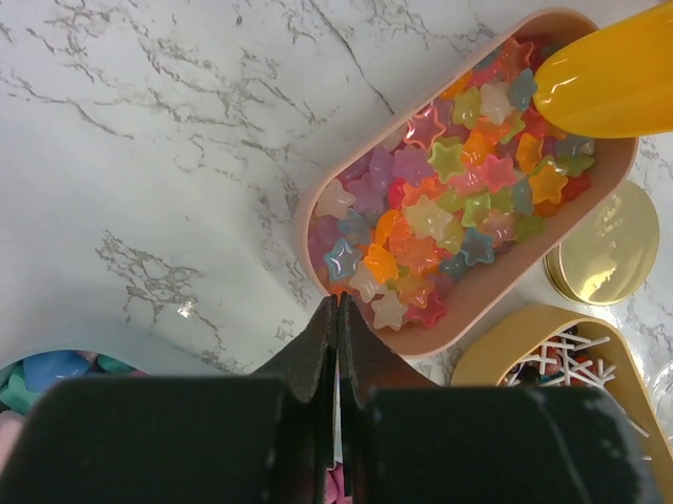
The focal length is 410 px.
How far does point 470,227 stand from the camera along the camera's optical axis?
224mm

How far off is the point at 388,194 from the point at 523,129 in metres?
0.087

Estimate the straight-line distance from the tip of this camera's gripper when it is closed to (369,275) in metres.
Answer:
0.063

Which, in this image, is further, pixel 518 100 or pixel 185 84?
pixel 518 100

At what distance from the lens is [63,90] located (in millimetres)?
181

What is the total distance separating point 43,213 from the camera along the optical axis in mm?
185

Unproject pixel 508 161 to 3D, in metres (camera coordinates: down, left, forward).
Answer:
(-0.050, -0.091, 0.224)

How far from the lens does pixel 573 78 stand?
0.670 feet

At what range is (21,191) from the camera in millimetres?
181

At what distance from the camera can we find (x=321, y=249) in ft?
0.646

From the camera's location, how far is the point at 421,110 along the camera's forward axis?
0.209m

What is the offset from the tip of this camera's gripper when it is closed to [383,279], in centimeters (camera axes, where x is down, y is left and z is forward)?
(-0.5, -2.3, 6.3)

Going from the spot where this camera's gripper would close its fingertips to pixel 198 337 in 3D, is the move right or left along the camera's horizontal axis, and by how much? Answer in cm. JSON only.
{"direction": "left", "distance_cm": 7.2}

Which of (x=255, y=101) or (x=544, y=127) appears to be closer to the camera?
(x=255, y=101)

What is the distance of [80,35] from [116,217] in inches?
3.20

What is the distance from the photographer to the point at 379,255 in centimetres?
21.1

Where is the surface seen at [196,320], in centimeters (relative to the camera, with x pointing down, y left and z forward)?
(3.4, 7.4, 20.9)

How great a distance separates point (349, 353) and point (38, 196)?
17.2 cm

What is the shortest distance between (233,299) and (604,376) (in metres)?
0.225

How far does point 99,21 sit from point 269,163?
3.77 inches

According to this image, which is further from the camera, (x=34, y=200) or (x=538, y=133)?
(x=538, y=133)

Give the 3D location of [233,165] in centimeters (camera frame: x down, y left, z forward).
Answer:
(-4.4, 5.4, 20.5)

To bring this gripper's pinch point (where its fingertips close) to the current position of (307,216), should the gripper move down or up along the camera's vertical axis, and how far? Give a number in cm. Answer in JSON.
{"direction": "up", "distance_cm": 3.4}

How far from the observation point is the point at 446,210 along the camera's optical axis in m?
0.218

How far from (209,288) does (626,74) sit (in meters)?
0.222
